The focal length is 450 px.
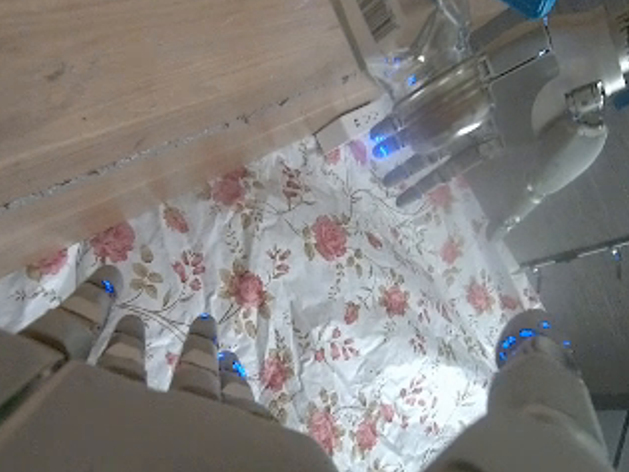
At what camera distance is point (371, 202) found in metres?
0.963

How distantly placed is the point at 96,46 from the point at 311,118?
537 mm

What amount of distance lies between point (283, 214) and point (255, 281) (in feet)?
0.436

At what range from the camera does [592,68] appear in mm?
380

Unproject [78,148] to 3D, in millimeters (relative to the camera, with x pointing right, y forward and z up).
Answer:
(-143, 260, 49)

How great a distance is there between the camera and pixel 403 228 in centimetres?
101.1

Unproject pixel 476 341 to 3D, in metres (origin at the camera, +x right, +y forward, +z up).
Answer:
(0.357, 1.035, -0.223)

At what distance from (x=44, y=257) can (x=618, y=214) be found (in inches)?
75.57

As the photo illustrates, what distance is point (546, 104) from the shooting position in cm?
40.3

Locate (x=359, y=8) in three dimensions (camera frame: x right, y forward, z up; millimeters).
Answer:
(15, 183, 79)

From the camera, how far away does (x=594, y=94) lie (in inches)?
15.17

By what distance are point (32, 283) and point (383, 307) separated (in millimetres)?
569

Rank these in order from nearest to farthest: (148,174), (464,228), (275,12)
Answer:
(275,12), (148,174), (464,228)

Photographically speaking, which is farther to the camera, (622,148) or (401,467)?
(622,148)

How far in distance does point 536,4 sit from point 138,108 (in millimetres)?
233

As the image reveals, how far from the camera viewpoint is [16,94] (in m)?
0.172

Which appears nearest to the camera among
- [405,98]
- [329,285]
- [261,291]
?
[405,98]

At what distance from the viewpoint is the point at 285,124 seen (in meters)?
0.626

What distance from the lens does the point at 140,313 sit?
22.43 inches

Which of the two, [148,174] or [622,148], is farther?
[622,148]

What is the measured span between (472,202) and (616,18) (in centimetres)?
74.7

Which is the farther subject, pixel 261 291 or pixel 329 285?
pixel 329 285

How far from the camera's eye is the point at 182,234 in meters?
0.646
